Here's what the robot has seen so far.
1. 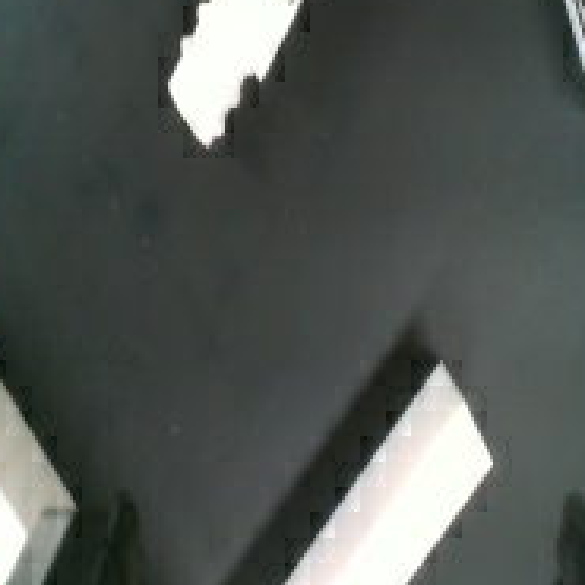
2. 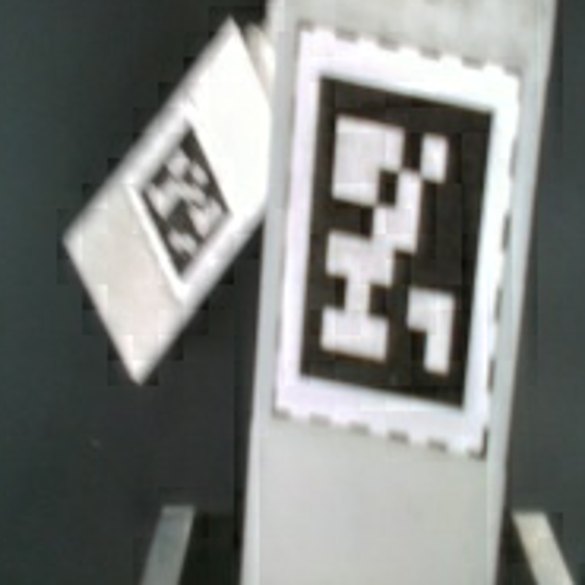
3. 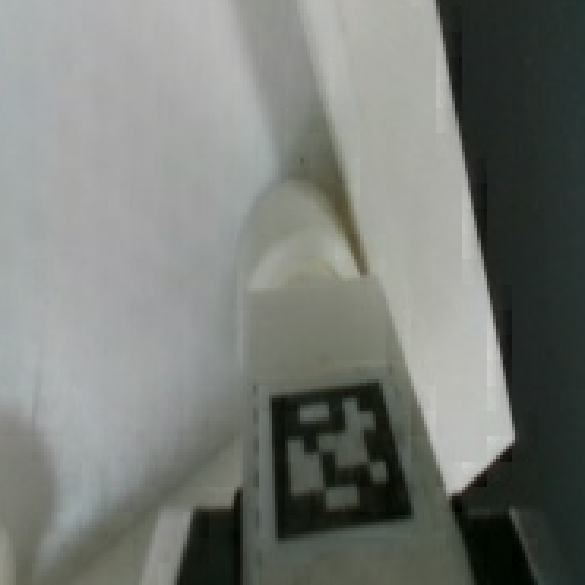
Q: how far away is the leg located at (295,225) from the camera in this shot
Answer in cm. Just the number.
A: 12.6
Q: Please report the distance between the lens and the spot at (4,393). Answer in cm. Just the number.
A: 14.8
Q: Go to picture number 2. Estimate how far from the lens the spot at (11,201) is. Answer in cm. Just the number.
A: 17.4
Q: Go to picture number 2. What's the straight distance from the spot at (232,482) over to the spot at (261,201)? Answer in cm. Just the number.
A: 6.8
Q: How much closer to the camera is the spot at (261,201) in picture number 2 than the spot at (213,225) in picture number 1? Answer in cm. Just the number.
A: 5.9
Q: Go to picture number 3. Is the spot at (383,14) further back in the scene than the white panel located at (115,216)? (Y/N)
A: N
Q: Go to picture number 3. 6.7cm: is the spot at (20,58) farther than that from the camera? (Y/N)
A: Y
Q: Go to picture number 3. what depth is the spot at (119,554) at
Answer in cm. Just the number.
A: 15.8
